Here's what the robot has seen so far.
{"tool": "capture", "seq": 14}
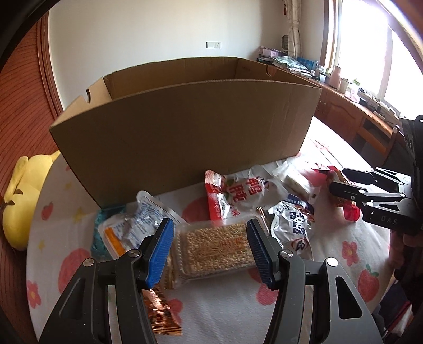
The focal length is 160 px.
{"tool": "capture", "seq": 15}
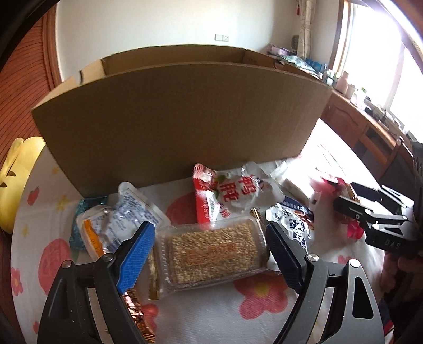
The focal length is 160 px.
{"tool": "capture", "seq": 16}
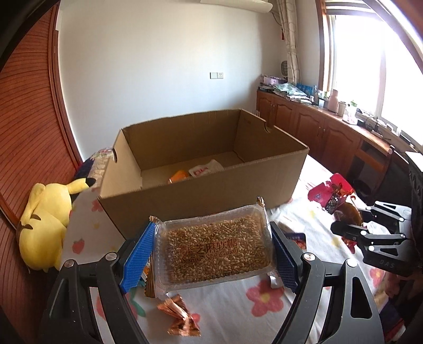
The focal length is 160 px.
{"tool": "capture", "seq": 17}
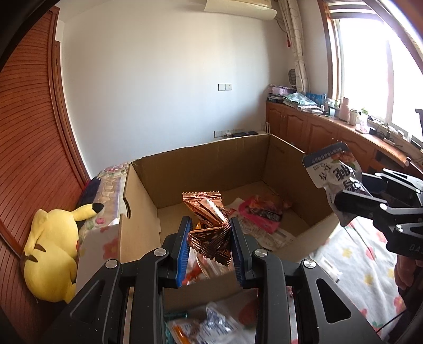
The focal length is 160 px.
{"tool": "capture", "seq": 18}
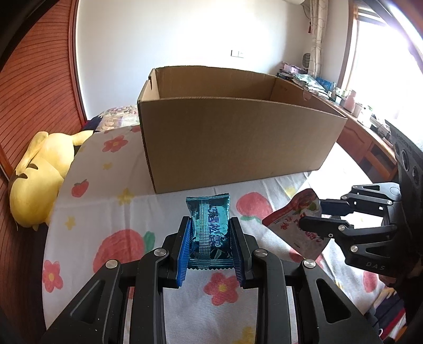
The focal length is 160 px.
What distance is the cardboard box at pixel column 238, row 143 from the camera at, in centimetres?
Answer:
16 centimetres
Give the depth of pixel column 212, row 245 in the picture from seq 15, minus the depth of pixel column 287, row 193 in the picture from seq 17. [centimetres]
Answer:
-20 centimetres
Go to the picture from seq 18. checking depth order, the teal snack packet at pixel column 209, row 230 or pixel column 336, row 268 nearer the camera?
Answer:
the teal snack packet at pixel column 209, row 230
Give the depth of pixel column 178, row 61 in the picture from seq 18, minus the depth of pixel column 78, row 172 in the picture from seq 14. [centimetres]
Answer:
124 centimetres
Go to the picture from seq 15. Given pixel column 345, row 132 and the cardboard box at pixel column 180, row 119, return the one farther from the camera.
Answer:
pixel column 345, row 132
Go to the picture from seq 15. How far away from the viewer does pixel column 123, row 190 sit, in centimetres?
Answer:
13 centimetres
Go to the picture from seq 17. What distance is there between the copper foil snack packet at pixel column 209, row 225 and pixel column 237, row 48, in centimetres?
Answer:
195 centimetres
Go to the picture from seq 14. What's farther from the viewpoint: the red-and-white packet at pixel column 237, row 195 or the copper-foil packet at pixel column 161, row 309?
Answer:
the red-and-white packet
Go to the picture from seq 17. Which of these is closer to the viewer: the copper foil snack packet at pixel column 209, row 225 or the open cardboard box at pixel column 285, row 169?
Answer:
the copper foil snack packet
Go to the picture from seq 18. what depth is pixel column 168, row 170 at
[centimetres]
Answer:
17 centimetres
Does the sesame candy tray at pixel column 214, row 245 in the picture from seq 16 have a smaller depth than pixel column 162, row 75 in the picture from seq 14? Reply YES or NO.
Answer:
YES
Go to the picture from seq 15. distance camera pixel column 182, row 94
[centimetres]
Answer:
8 centimetres
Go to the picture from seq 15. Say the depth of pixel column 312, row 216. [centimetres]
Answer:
15 centimetres
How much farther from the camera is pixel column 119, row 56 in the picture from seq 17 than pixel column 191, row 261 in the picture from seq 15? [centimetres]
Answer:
97 centimetres
